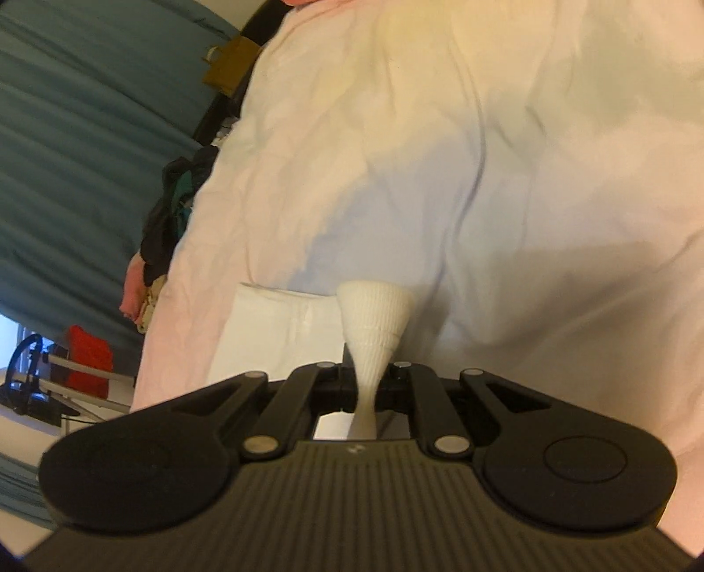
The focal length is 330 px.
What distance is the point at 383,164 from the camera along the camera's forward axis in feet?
0.738

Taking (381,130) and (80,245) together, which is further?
(80,245)

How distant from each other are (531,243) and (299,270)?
0.585 ft

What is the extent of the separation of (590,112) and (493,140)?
62mm

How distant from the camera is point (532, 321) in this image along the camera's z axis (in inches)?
5.32

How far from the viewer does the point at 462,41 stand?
0.659ft

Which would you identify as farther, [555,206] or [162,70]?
[162,70]

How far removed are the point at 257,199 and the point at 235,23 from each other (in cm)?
164.9

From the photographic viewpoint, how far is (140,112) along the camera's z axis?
3.648ft

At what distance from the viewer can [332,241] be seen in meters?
0.240

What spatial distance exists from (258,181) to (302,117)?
92mm

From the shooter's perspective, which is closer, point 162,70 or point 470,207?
point 470,207

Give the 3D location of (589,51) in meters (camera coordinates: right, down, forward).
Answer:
(0.138, -0.134, 0.122)

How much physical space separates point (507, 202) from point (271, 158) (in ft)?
0.953

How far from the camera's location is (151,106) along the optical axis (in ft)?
3.784

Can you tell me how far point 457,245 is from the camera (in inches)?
6.68

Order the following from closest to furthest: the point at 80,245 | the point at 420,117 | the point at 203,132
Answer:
the point at 420,117
the point at 80,245
the point at 203,132

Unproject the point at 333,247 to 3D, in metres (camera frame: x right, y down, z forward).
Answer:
(-0.018, -0.021, 0.238)

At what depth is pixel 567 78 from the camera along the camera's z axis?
0.134 metres

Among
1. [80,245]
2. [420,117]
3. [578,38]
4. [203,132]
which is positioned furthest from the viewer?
[203,132]

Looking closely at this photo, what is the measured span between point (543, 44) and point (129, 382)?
4.651 feet

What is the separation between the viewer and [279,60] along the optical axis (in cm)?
45.3

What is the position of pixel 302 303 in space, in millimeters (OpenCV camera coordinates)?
(-42, 20, 238)
